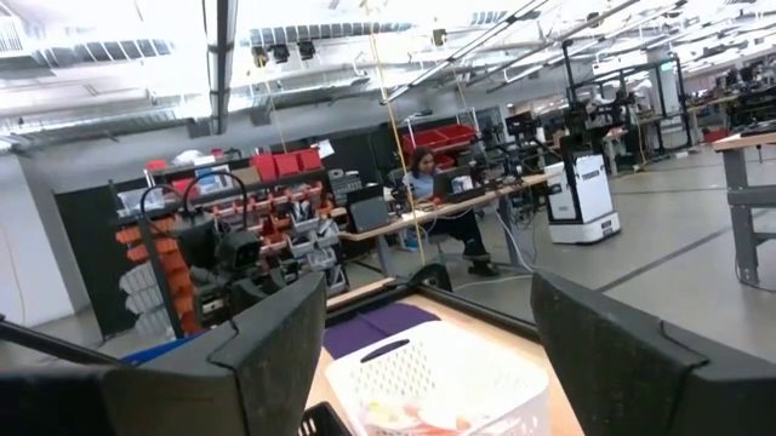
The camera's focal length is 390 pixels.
Measured from the fingertips in the gripper frame, the handle @ (x=394, y=345) lies 1 cm to the left, 24 cm down and 27 cm forward.
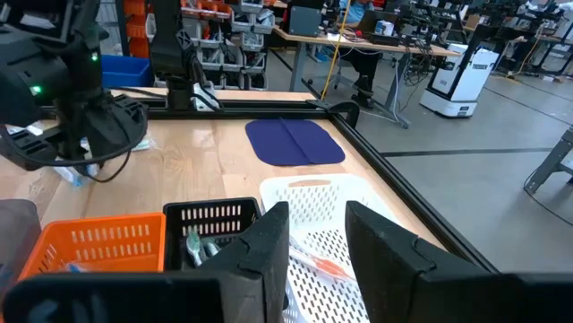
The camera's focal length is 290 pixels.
Measured from the fingertips in the gripper frame, the orange tray @ (x=112, y=243) lies 20 cm to the left, 13 cm down and 16 cm forward.
